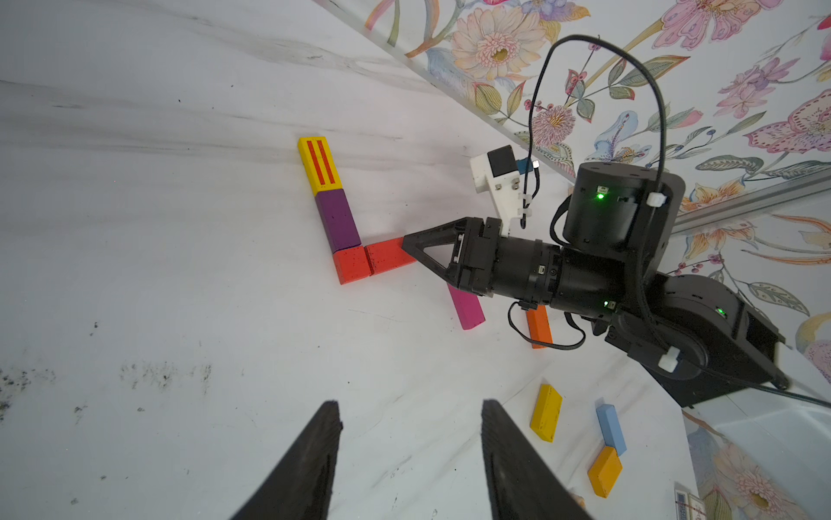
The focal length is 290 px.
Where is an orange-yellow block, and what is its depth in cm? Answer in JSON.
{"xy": [607, 466], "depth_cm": 40.9}
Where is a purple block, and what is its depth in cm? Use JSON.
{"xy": [333, 206], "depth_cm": 29.7}
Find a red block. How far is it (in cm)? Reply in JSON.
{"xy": [388, 257], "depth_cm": 31.4}
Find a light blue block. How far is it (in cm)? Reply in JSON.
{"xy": [607, 416], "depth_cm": 44.0}
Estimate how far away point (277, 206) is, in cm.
28.2
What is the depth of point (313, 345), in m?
0.266
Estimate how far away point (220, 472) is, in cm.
21.1
